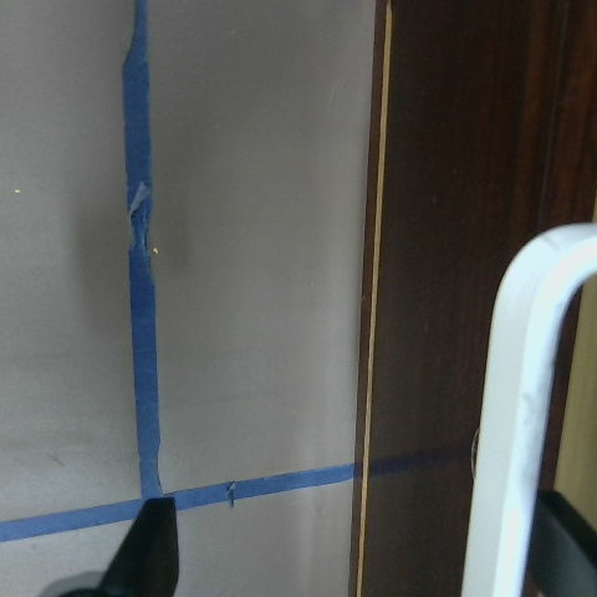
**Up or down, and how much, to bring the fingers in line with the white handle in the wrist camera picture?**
2.6 in up

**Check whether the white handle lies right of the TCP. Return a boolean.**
true

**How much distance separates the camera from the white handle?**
about 4.5 in

